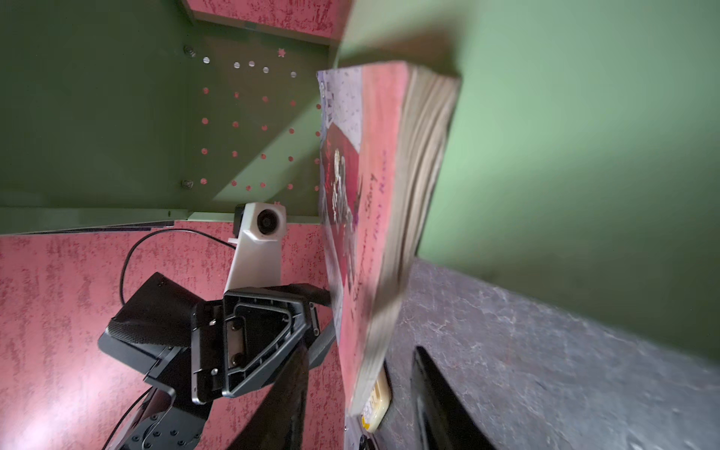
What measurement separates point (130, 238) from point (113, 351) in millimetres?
453

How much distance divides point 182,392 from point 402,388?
271 millimetres

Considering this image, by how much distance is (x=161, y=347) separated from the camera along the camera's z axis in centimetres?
22.6

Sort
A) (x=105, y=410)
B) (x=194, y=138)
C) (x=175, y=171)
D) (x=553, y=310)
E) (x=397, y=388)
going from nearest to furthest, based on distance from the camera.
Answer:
1. (x=553, y=310)
2. (x=175, y=171)
3. (x=194, y=138)
4. (x=397, y=388)
5. (x=105, y=410)

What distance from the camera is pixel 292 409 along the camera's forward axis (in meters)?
0.071

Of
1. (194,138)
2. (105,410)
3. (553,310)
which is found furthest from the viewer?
(105,410)

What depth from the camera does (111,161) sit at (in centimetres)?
16.0

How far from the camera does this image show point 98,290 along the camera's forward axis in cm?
55.0

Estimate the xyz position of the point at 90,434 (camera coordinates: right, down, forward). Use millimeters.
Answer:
(-580, 444, 551)

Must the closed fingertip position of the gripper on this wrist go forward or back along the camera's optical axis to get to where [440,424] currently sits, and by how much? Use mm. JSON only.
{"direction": "back", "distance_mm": 30}

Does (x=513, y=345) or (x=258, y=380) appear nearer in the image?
(x=258, y=380)

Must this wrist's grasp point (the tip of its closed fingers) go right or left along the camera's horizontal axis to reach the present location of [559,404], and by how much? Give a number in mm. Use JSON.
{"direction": "right", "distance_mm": 127}

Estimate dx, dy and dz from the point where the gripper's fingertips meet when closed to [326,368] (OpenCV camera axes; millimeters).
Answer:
(-78, 327, 584)

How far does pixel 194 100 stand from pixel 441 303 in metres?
0.344

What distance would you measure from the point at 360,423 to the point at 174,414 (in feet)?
1.447

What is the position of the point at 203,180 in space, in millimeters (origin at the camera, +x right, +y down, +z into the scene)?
(-171, -41, 284)

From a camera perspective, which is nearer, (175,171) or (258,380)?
(258,380)

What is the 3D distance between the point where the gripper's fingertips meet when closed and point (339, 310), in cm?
7.1

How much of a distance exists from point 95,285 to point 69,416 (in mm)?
267

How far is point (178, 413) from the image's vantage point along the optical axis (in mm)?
223

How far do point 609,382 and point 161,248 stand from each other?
2.398 feet

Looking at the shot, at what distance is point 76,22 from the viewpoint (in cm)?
13.2

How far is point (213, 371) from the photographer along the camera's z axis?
178mm

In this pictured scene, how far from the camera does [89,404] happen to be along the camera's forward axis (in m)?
0.549

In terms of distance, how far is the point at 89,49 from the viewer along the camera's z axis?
0.142 meters

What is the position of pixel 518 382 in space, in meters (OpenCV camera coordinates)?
(0.119, 0.112, 0.183)

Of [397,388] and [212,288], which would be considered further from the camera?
[212,288]
